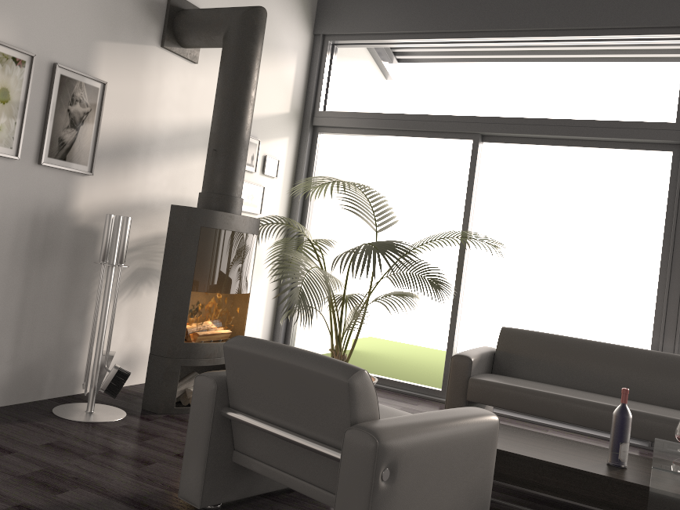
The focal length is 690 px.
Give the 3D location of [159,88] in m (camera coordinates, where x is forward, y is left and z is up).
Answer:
(4.61, 1.22, 1.12)

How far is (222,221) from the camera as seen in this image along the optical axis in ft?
14.0

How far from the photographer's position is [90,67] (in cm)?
405

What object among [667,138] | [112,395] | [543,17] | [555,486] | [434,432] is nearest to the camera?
[434,432]

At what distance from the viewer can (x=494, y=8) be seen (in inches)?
223

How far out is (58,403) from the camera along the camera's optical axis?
4036mm

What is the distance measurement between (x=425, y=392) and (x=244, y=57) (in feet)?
10.2

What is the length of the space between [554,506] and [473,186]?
289 centimetres

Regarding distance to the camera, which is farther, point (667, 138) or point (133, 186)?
point (667, 138)

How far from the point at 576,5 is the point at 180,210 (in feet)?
11.5

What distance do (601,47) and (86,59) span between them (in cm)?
511

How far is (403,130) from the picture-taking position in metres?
6.04

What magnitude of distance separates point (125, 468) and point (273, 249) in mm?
2877

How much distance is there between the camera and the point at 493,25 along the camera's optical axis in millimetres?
5654

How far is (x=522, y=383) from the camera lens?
4472mm

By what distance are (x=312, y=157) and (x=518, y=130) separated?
1.89m

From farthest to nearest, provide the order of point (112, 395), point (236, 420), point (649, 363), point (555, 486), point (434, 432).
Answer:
point (649, 363) > point (112, 395) > point (555, 486) > point (236, 420) > point (434, 432)

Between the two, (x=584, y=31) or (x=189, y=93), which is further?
(x=584, y=31)

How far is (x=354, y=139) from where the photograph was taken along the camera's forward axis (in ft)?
24.5

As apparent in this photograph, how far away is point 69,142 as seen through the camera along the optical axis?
3.96 m

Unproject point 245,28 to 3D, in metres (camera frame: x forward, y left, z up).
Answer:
(4.38, 0.61, 1.46)

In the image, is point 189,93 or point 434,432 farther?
point 189,93

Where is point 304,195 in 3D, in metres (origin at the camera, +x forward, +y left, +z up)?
(6.41, 0.33, 0.55)
